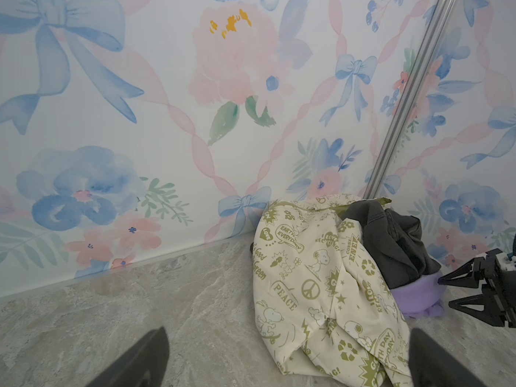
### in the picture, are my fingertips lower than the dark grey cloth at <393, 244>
Yes.

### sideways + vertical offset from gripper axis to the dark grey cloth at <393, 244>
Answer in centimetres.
It's 21.2 centimetres to the right and 19.6 centimetres down.

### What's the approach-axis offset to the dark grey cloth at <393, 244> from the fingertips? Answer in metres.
Approx. 0.327 metres.

